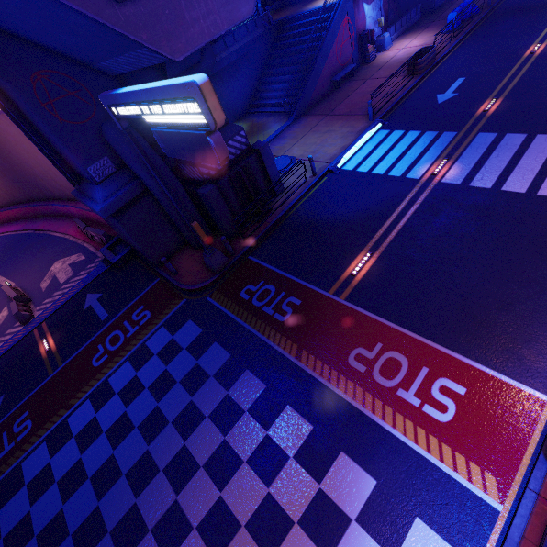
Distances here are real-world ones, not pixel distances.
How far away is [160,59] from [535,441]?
513 inches

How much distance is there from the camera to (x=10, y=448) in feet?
34.6

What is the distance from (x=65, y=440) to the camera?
1001 centimetres

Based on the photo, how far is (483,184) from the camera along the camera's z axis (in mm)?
11451

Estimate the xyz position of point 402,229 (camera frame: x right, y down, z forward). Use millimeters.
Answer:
(4886, -1647, 11267)

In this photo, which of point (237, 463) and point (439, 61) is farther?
point (439, 61)

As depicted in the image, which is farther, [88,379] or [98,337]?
[98,337]

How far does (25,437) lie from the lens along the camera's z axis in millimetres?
10660

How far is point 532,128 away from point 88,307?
71.6ft

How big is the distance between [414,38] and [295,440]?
3020 centimetres

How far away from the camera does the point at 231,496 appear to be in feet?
24.0

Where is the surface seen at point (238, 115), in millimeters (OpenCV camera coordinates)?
(-3010, -13347, 24837)

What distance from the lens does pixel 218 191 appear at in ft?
41.5

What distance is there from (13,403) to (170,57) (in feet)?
47.4

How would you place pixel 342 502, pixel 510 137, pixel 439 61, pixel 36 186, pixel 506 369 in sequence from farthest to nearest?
pixel 36 186 > pixel 439 61 > pixel 510 137 > pixel 506 369 > pixel 342 502

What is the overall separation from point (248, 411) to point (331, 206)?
9401 millimetres

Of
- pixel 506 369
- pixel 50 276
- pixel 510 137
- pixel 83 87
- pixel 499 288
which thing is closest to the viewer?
pixel 506 369

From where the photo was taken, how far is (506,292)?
8465 millimetres

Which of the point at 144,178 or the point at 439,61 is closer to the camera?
the point at 144,178

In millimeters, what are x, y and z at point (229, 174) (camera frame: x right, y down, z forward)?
(-1927, -4320, 12886)

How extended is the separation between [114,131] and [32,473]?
12.5 meters

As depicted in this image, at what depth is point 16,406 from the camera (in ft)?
38.9

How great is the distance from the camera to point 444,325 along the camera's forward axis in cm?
842
